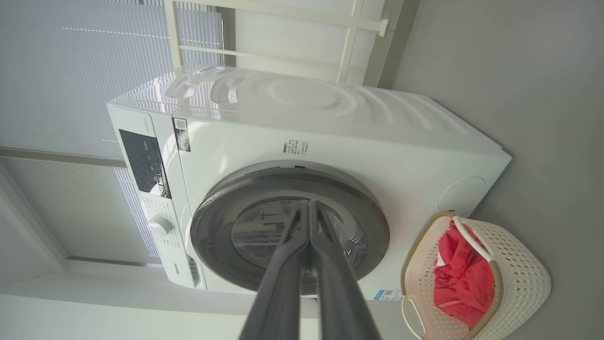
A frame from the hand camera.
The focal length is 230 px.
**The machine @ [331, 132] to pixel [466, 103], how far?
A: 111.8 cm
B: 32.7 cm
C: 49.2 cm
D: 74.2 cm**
C

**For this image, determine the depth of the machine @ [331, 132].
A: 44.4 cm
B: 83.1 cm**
A

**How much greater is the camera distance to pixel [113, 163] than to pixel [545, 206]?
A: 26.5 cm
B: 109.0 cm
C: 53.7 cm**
B

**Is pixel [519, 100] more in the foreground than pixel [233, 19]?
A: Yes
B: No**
A

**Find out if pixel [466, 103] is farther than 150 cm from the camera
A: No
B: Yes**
A

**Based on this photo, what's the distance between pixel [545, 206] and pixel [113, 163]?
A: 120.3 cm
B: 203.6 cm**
B

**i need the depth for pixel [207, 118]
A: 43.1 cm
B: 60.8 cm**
A

